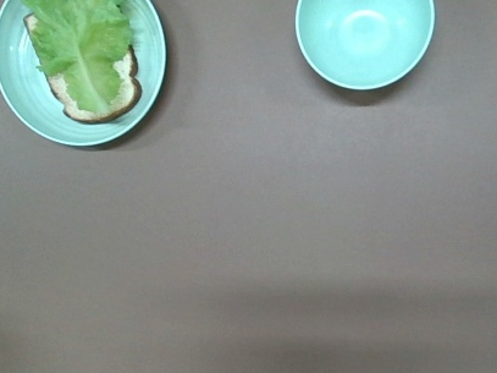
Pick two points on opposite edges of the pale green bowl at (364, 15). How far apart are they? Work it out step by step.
Real size ≈ 13.6 cm
Edges: (296, 18), (434, 18)
Apparent size = 434 − 296 = 138 px
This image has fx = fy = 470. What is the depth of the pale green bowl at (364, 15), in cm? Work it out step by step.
Depth = focal length × real size / apparent size = 470 × 13.6 / 138 = 46.3 cm
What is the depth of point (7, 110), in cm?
55.4
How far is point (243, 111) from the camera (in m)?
0.531
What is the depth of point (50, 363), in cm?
58.2
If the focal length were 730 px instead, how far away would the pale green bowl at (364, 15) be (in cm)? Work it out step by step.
Depth = focal length × real size / apparent size = 730 × 13.6 / 138 = 71.9 cm
